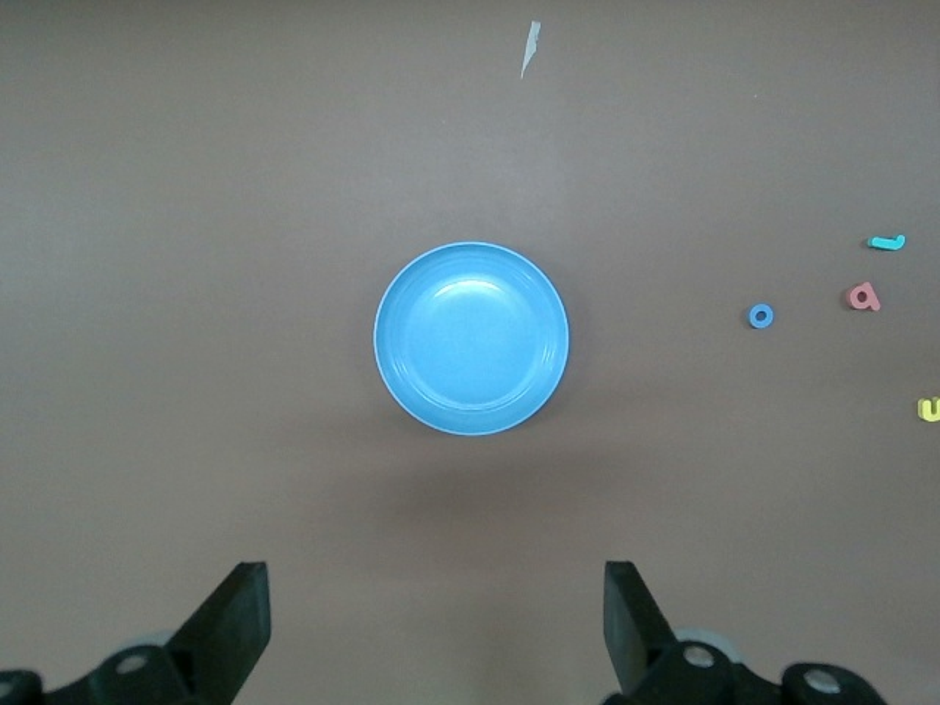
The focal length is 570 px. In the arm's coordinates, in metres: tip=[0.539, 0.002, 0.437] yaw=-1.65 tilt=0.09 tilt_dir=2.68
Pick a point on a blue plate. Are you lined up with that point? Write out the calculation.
Blue plate: at (472, 323)
Where the gripper would land: (479, 345)
Gap right in the picture ≈ -0.007 m
Gap up in the picture ≈ 0.024 m
Picture right, in the arm's axes = (cos(yaw), sin(yaw)) = (cos(-1.65), sin(-1.65)) = (-0.079, -0.997)
Picture up, in the arm's axes = (-sin(yaw), cos(yaw)) = (0.997, -0.079)
Move = gap right · picture right + gap up · picture up = -0.007 · (-0.079, -0.997) + 0.024 · (0.997, -0.079) = (0.024, 0.005) m
Target = tip + move = (0.539, 0.002) + (0.024, 0.005) = (0.563, 0.007) m
Length of the move = √(0.024² + 0.005²) = 0.025 m
Lined up (within 0.02 m)? 0.025 ≥ 0.02, so no
